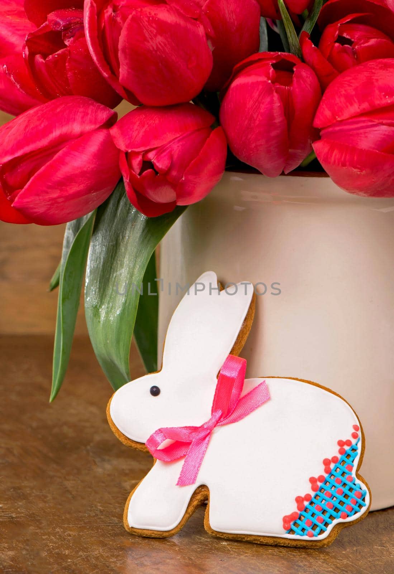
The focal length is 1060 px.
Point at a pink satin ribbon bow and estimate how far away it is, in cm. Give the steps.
Location: (219, 418)
Edge pixels: (170, 461), (245, 360)
Size in the image = sqrt((245 - 170)**2 + (461 - 360)**2) = 126 px
True size ~ 5.9 cm
Distance from the camera = focal length * true size / size in the image = 1060 * 5.9 / 126 = 49.6 cm
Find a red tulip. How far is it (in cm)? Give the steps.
Location: (270, 112)
Edge pixels: (267, 175), (274, 52)
Size in the image = sqrt((274 - 267)**2 + (175 - 52)**2) = 123 px
True size ~ 5.3 cm
Distance from the camera = focal length * true size / size in the image = 1060 * 5.3 / 123 = 45.7 cm
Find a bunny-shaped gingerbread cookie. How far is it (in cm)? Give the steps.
Location: (249, 451)
Edge pixels: (164, 346), (332, 538)
Size in the image = sqrt((332 - 164)**2 + (538 - 346)**2) = 255 px
True size ~ 11.8 cm
Distance from the camera = focal length * true size / size in the image = 1060 * 11.8 / 255 = 49.1 cm
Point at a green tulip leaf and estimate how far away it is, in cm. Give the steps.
Location: (119, 278)
Edge pixels: (112, 386), (123, 183)
Size in the image = sqrt((123 - 112)**2 + (386 - 183)**2) = 203 px
True size ~ 9.9 cm
Distance from the camera = focal length * true size / size in the image = 1060 * 9.9 / 203 = 51.7 cm
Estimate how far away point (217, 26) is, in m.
0.47
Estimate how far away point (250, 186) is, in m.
0.50
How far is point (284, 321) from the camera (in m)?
0.51
